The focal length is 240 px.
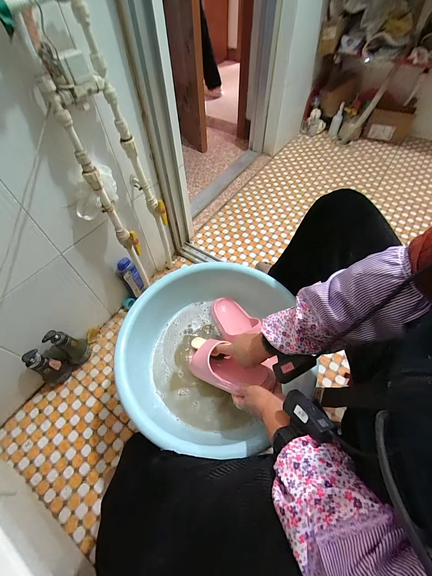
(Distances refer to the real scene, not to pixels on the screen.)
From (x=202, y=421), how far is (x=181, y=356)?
0.545 ft

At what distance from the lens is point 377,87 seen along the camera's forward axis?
111.8 cm

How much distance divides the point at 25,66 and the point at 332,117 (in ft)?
4.61

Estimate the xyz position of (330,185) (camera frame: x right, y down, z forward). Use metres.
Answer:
(0.567, -0.509, 1.198)

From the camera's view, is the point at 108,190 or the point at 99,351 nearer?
the point at 108,190

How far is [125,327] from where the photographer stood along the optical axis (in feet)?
1.84

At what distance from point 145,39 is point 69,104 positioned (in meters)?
0.22

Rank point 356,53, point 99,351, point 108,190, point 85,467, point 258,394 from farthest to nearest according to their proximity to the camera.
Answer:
point 356,53, point 99,351, point 85,467, point 108,190, point 258,394

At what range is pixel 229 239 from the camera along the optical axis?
109.7cm

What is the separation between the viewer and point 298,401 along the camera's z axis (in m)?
0.34

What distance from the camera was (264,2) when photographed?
2.571ft

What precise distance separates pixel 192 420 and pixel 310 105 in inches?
59.09

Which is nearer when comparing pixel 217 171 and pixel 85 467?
pixel 85 467

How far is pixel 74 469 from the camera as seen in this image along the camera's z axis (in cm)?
65.6

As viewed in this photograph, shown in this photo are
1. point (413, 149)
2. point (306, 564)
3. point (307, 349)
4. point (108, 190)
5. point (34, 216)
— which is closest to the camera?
point (306, 564)

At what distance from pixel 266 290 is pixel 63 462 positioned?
729mm

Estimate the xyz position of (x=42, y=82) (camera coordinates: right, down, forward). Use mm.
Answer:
(-288, -340, 401)

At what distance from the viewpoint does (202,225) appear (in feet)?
3.77

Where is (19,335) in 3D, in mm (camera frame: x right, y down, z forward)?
(-582, 142, 716)

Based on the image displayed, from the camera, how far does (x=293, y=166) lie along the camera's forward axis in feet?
4.25

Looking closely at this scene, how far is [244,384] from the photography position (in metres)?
0.50

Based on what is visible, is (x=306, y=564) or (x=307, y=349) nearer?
(x=306, y=564)

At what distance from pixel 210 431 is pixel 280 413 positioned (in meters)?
0.24
